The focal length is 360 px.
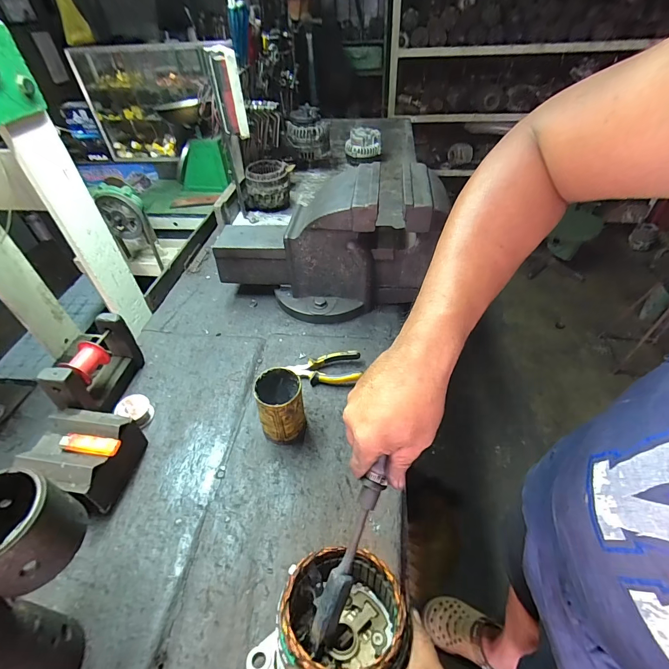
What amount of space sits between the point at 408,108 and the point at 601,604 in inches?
106.04

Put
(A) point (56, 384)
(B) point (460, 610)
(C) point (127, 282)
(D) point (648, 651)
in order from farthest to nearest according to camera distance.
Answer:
(B) point (460, 610)
(C) point (127, 282)
(A) point (56, 384)
(D) point (648, 651)

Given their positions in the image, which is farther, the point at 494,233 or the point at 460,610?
the point at 460,610

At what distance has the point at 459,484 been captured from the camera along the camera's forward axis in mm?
1363

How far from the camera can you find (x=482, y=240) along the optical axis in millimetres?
321

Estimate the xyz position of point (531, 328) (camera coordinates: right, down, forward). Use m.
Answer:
(1.051, -0.031, 1.904)

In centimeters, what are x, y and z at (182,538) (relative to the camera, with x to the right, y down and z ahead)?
(-21.4, 28.7, 50.3)

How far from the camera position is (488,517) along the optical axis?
1.265 meters

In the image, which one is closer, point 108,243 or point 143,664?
point 143,664

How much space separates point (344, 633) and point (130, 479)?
15.21 inches

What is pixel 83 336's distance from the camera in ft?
3.737

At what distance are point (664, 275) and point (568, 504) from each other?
5.629 feet

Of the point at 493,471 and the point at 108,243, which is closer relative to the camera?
the point at 108,243

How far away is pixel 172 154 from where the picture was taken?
1546mm

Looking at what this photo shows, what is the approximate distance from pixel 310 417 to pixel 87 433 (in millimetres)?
341

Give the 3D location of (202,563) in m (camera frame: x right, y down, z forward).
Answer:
(-0.179, 0.310, 0.484)

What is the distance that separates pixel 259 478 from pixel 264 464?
0.024m

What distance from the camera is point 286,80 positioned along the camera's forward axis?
53.16 inches

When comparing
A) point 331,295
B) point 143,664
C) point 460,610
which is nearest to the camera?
point 143,664

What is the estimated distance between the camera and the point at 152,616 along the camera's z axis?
0.441 m

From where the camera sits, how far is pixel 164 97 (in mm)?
1456

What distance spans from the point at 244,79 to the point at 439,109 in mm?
1826

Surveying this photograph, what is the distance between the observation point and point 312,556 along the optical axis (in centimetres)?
40.7
